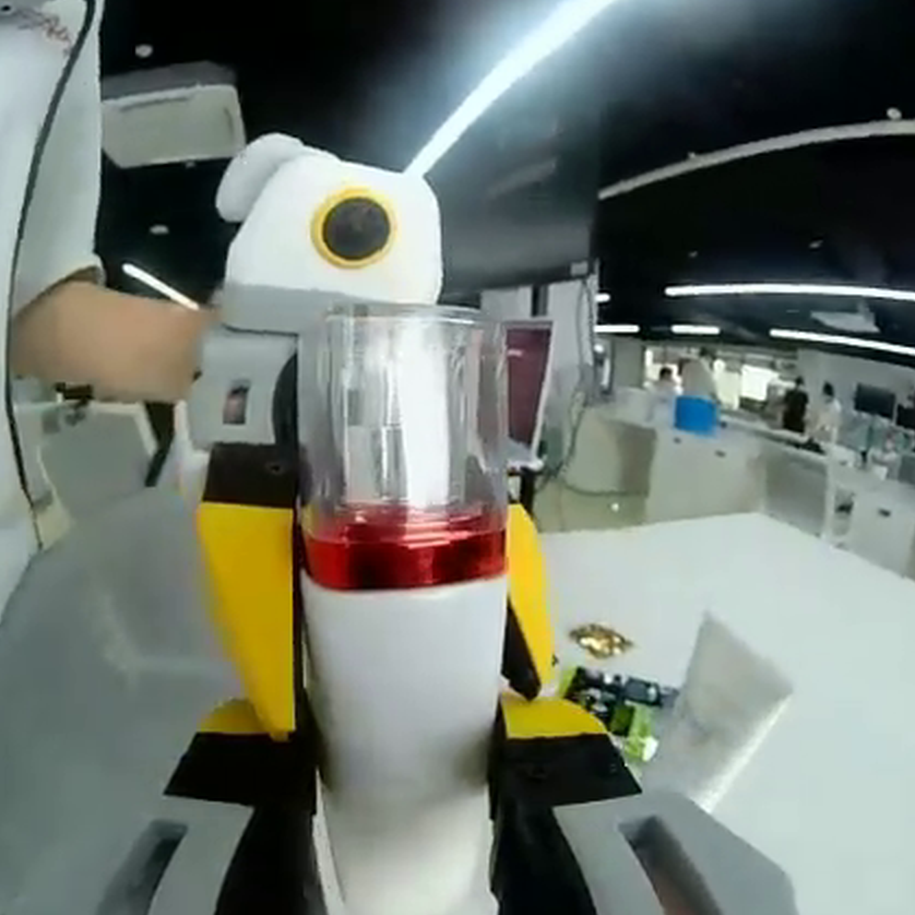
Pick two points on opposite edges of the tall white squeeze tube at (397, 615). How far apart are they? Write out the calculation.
True span ≈ 3.7 cm
Edge pixels: (304, 615), (505, 615)
Apparent span = 505 - 304 = 201 px
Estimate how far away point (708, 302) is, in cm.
423.5
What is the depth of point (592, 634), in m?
0.487
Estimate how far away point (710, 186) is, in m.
2.402
